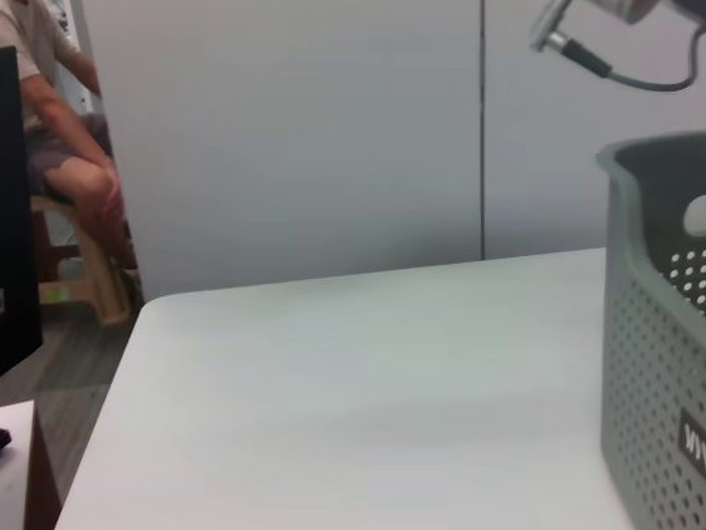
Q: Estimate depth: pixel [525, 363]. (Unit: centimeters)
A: Looks like 58.9 centimeters.
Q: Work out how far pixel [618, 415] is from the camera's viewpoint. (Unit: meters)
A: Maybe 0.423 meters.
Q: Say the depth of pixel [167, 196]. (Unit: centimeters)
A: That's 83.0 centimeters.
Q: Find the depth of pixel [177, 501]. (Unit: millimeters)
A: Around 478 millimeters.
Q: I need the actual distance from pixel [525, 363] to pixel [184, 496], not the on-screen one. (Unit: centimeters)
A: Approximately 27.2 centimeters.
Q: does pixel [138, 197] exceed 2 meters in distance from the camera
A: No.
